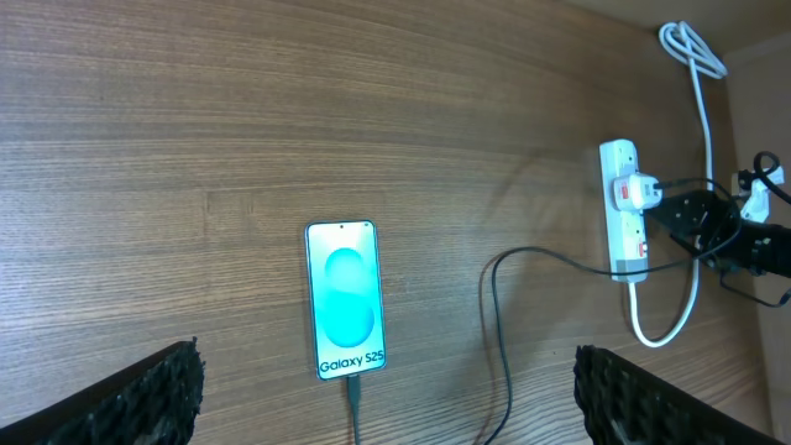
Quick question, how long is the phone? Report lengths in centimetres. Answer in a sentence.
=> The longest visible dimension of the phone is 14 cm.
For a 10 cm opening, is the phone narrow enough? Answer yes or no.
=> yes
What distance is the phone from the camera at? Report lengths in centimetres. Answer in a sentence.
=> The phone is at a depth of 38 cm.
